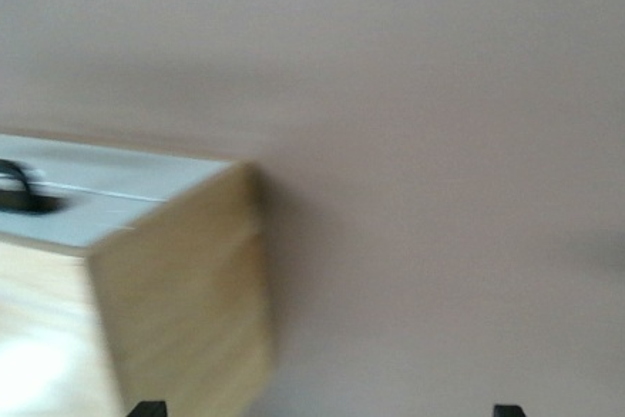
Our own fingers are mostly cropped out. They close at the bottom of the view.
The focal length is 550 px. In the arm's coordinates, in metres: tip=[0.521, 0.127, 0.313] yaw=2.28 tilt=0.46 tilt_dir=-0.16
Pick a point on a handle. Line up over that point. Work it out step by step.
Handle: pixel (29, 199)
Spot straight below the gripper: (494, 142)
Gap right in the picture ≈ -0.316 m
Gap up in the picture ≈ -0.028 m
Picture right, in the arm's axes = (cos(yaw), sin(yaw)) = (cos(2.28), sin(2.28)) = (-0.651, 0.759)
Picture up, in the arm's axes = (-sin(yaw), cos(yaw)) = (-0.759, -0.651)
Move = gap right · picture right + gap up · picture up = -0.316 · (-0.651, 0.759) + (-0.028) · (-0.759, -0.651) = (0.227, -0.222) m
Goal = tip + move = (0.521, 0.127) + (0.227, -0.222) = (0.748, -0.095) m
Length of the move = √(0.227² + (-0.222)²) = 0.318 m
Lined up before moving (within 0.02 m)? 0.318 ≥ 0.02, so no
